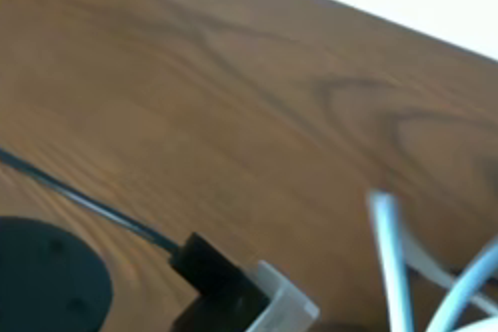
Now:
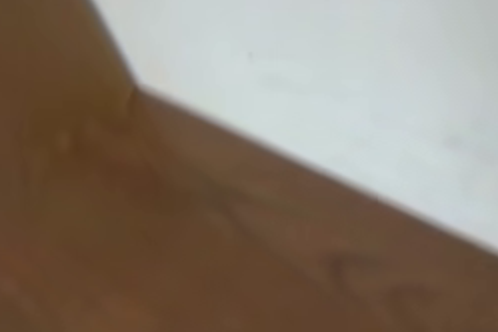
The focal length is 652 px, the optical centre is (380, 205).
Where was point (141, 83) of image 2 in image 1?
out of view
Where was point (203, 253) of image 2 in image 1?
[170, 87]
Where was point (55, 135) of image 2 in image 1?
out of view
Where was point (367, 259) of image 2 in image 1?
[355, 80]
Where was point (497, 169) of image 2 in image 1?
out of view
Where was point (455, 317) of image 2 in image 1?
[458, 139]
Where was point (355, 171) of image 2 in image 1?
out of view
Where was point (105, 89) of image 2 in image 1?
out of view
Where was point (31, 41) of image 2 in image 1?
out of view
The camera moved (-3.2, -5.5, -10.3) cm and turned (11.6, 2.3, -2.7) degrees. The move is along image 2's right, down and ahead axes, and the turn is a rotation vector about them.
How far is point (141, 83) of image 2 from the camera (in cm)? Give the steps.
In image 1: out of view, so can't triangulate
Depth ~ 106.4 cm
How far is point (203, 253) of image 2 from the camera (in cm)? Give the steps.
In image 1: (170, 87)
Lens distortion: small
Without the rotation = (170, 87) rotated by (-11.6, -2.3, 2.7) degrees = (147, 209)
Disparity in x = 147 - 203 = -56 px
Pixels from centre = 147 - 380 = -233 px
Depth = (focal length * move right - pixels from centre * move ahead) / disparity = (652 * (-3.2) - (-233) * (-10.3)) / (-56) = (-2086.4 - 2399.9) / (-56) = -4486.3 / (-56) = 80.1 cm
